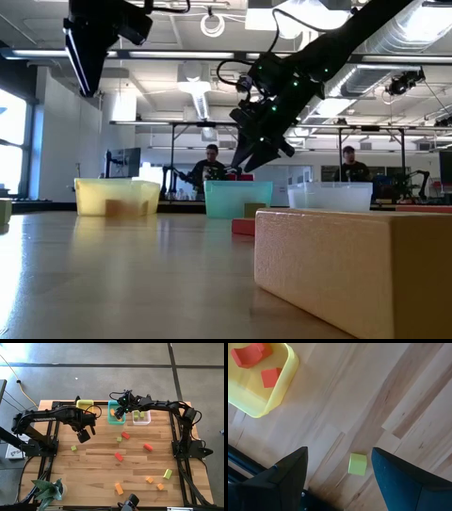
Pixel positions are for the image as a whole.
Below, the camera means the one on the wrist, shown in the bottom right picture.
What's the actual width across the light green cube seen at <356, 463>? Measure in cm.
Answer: I'd put it at 3.3 centimetres.
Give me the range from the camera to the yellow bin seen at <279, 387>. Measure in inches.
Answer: I'd estimate 9.5 inches.
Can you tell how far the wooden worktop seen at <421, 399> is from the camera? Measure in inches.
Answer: Looks like 10.2 inches.
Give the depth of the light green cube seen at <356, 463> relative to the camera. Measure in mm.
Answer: Around 281 millimetres.
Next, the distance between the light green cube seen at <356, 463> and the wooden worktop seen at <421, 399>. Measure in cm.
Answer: It comes to 16.0 centimetres.
